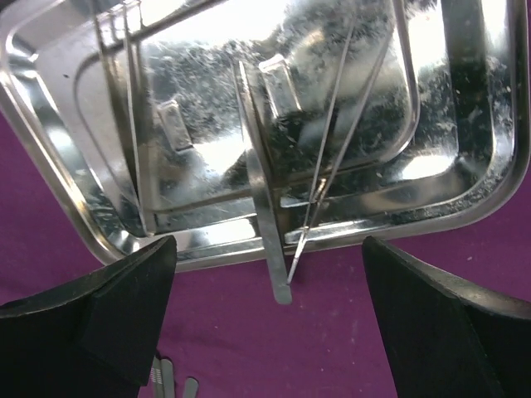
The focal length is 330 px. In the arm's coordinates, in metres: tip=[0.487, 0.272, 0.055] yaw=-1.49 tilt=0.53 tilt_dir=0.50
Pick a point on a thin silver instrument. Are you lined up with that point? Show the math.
Thin silver instrument: pixel (259, 172)
Going straight down, the gripper lands at: (284, 212)
Error right in the image ~ -0.013 m
Error up in the image ~ 0.023 m
Image right, in the arm's axes = (cos(yaw), sin(yaw)) = (cos(-1.49), sin(-1.49)) = (0.081, -0.997)
Image up, in the arm's axes = (-sin(yaw), cos(yaw)) = (0.997, 0.081)
Move = error right * image right + error up * image up = -0.013 * (0.081, -0.997) + 0.023 * (0.997, 0.081) = (0.022, 0.015) m
Target = tip + move = (0.487, 0.272) + (0.022, 0.015) = (0.509, 0.287) m
Distance to move = sqrt(0.022**2 + 0.015**2) = 0.027 m
Lined up (within 0.02 m)? 0.027 >= 0.02, so no
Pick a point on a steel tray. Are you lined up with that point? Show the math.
Steel tray: pixel (437, 155)
Going straight down, the gripper lands at: (284, 212)
Error right in the image ~ 0.071 m
Error up in the image ~ 0.037 m
Image right, in the arm's axes = (cos(yaw), sin(yaw)) = (cos(-1.49), sin(-1.49)) = (0.081, -0.997)
Image up, in the arm's axes = (-sin(yaw), cos(yaw)) = (0.997, 0.081)
Move = error right * image right + error up * image up = 0.071 * (0.081, -0.997) + 0.037 * (0.997, 0.081) = (0.043, -0.068) m
Target = tip + move = (0.487, 0.272) + (0.043, -0.068) = (0.530, 0.204) m
Distance to move = sqrt(0.043**2 + (-0.068)**2) = 0.080 m
Lined up (within 0.02 m)? 0.080 >= 0.02, so no
